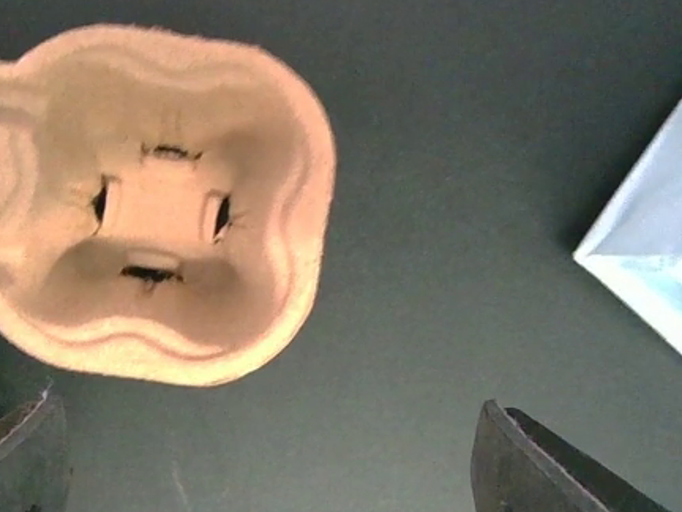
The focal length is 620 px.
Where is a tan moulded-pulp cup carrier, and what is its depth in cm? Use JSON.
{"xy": [141, 220], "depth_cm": 22.7}
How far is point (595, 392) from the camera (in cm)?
25.6
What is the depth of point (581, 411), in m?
0.255
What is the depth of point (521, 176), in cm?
26.0
